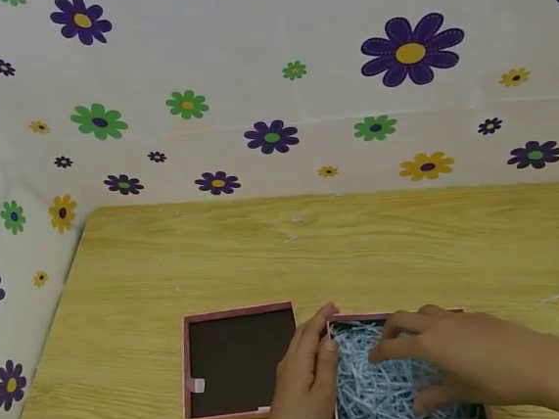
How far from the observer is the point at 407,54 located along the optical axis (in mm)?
529

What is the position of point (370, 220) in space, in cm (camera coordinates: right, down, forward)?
(13.1, 2.0, 72.2)

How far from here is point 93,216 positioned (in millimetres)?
821

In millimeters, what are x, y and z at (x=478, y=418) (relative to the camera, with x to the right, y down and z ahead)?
(198, 233, 488)

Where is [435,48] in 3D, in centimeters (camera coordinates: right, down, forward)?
(15.5, -17.9, 52.1)

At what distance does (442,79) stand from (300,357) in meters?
0.365

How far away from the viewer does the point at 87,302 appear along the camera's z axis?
2.290ft

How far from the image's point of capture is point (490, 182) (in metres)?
0.709

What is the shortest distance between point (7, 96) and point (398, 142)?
502mm

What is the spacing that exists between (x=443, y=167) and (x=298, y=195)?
0.209m

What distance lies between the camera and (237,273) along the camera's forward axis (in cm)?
69.7

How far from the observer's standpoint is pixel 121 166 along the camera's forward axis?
726 millimetres

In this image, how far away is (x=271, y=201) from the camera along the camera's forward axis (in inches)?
29.95

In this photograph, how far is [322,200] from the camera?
751 millimetres

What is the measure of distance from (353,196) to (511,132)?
0.222 metres

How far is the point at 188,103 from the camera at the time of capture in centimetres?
59.7
